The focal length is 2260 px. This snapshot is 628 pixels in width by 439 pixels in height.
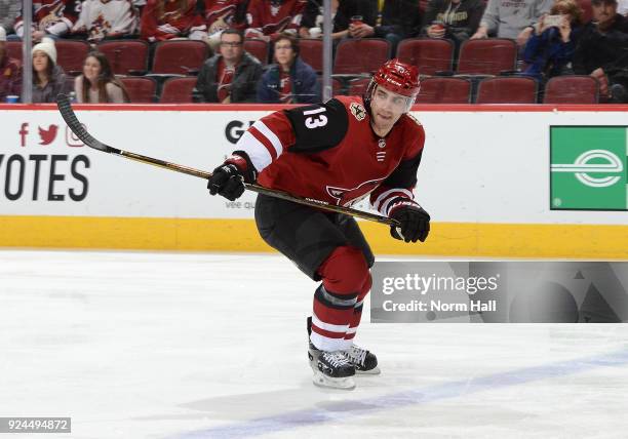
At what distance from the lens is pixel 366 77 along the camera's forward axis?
546 inches

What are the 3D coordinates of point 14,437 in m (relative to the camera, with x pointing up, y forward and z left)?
(-0.52, 5.39, 0.71)

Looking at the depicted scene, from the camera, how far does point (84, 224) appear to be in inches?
586

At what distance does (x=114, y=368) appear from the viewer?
724 cm

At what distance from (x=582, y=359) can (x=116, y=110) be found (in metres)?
7.62

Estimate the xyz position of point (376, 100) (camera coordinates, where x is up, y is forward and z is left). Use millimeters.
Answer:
(361, 6840, -188)

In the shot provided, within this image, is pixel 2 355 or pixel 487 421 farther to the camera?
pixel 2 355

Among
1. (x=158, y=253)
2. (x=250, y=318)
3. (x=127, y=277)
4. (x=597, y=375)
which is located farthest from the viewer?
(x=158, y=253)

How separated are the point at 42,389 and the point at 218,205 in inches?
318

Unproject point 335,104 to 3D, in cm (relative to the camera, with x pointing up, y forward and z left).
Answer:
(36, 699, -6)

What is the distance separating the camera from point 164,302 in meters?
10.4

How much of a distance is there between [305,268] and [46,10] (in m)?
8.33

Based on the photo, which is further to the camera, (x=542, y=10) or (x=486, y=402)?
(x=542, y=10)

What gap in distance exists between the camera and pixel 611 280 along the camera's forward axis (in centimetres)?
876

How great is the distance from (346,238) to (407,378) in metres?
0.49

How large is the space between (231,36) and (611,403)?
8.35 meters

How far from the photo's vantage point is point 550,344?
835 centimetres

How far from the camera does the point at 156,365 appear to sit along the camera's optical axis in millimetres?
7383

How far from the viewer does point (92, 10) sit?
15.3m

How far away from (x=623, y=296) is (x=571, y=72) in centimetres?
461

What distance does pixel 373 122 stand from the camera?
6.95m

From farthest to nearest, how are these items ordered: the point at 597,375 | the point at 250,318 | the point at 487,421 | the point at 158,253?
the point at 158,253 → the point at 250,318 → the point at 597,375 → the point at 487,421

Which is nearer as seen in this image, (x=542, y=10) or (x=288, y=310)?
(x=288, y=310)
